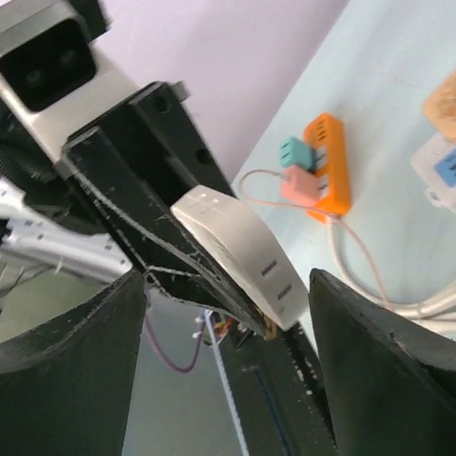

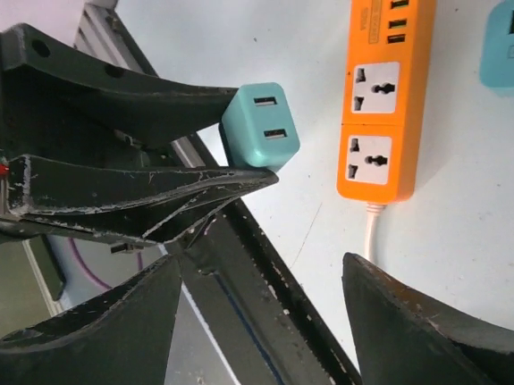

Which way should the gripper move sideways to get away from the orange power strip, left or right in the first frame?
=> Left
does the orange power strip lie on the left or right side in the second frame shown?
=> Right
